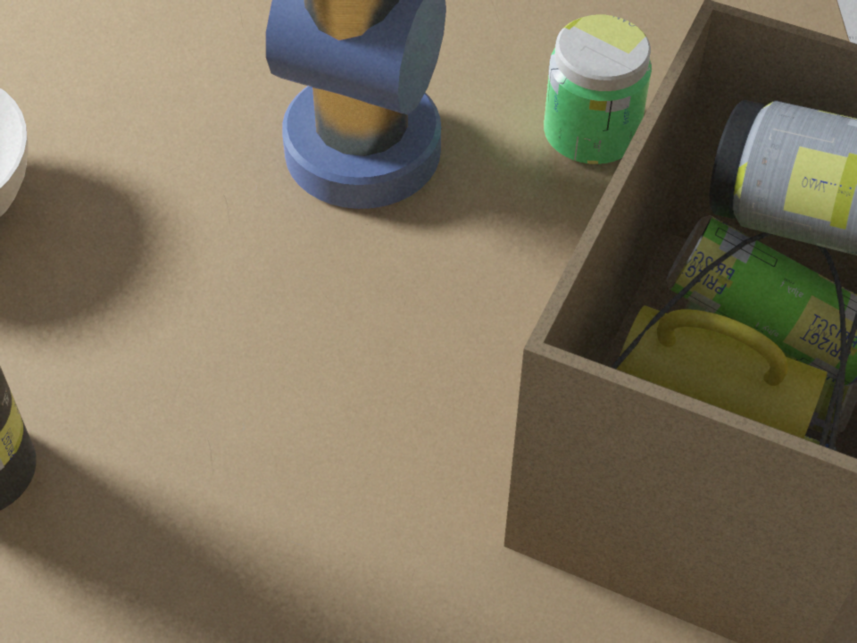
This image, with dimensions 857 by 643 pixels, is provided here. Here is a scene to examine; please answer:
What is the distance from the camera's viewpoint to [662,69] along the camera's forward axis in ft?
3.867

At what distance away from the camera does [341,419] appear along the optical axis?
974mm

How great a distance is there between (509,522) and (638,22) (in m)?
0.515

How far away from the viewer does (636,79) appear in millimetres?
1051

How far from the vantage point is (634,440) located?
75.9 centimetres

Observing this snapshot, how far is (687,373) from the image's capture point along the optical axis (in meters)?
0.822

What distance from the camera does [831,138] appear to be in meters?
0.820

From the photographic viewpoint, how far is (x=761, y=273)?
872mm

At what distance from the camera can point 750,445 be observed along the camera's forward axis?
0.717m

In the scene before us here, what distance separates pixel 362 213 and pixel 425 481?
0.783 ft

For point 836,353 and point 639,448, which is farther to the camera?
point 836,353

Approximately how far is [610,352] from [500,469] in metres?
0.123

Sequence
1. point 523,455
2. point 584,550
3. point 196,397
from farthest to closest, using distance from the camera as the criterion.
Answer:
point 196,397 → point 584,550 → point 523,455

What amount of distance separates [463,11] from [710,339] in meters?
0.493

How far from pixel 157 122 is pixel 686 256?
47.4 centimetres

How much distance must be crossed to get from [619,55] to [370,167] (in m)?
0.203

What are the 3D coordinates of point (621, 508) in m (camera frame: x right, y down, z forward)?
(0.111, 0.107, 0.818)

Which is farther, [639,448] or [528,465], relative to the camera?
[528,465]

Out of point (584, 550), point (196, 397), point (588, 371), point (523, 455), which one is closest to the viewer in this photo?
point (588, 371)

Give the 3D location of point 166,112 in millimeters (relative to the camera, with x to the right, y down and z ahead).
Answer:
(-211, -169, 1147)

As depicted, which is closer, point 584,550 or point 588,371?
point 588,371

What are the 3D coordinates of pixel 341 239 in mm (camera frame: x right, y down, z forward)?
(-65, -61, 1068)

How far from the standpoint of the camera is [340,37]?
97.5 centimetres
